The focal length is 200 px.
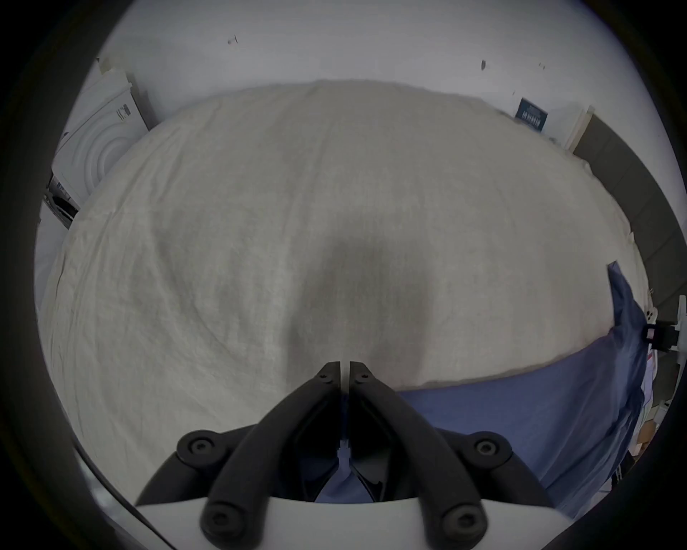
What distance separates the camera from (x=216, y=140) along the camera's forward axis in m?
0.253

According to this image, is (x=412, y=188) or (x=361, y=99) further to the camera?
(x=361, y=99)

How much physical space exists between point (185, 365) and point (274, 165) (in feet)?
0.712

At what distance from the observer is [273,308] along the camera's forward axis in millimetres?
133

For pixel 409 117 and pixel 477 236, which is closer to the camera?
pixel 477 236

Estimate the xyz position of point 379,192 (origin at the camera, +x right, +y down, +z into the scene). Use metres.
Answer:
(0.033, -0.078, 0.178)

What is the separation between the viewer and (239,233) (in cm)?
16.0

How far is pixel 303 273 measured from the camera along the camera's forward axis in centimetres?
14.4

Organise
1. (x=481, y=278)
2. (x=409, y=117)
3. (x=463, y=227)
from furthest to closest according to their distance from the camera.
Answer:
(x=409, y=117), (x=463, y=227), (x=481, y=278)

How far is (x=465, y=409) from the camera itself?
101 millimetres

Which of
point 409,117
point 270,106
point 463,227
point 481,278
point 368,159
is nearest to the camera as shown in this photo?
point 481,278

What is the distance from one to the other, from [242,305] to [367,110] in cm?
37.1

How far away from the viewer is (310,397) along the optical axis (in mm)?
74

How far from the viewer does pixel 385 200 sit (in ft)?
0.570

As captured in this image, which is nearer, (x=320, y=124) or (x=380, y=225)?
(x=380, y=225)

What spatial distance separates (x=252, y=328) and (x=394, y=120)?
354mm

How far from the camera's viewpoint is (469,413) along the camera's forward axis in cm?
10.0

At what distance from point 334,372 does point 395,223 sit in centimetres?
12.4

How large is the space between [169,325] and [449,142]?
40.5cm

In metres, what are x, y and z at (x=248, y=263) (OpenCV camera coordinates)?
(-0.075, -0.009, 0.147)

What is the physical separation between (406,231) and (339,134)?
0.595ft

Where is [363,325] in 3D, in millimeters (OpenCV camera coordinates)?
(13, 32, 129)

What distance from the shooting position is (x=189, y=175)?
209 mm
